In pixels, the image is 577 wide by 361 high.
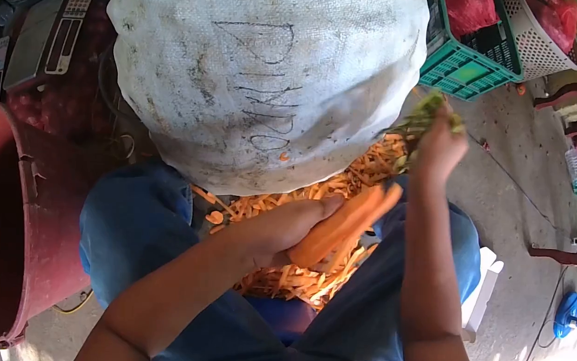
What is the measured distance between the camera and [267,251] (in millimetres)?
263

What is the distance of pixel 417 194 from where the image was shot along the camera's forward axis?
1.036ft

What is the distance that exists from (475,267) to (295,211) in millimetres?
318

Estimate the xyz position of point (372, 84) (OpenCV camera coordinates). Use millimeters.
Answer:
(113, -133, 365)

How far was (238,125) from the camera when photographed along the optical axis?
14.02 inches

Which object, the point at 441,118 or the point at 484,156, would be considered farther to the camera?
the point at 484,156

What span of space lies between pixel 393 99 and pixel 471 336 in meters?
0.997

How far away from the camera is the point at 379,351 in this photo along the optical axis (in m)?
0.331

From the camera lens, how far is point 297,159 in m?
0.459

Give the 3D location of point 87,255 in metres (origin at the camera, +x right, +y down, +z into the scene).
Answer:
(-0.263, 0.088, 0.294)

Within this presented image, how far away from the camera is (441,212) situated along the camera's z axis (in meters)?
0.304

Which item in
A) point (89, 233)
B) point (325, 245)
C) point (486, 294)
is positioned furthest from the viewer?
point (486, 294)

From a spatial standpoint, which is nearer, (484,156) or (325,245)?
(325,245)

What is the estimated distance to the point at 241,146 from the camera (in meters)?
0.395

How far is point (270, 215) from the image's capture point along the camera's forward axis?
25.9 centimetres

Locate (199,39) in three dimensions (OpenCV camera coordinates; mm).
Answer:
(-90, -146, 256)

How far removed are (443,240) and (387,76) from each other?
0.757 ft

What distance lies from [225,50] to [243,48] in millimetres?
18

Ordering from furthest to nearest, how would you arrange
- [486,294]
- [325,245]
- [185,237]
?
1. [486,294]
2. [185,237]
3. [325,245]

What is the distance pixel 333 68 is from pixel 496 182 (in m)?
1.017

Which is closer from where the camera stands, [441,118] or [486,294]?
[441,118]

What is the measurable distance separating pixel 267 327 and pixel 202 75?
36.5 centimetres

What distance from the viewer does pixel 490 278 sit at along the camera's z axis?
0.881m
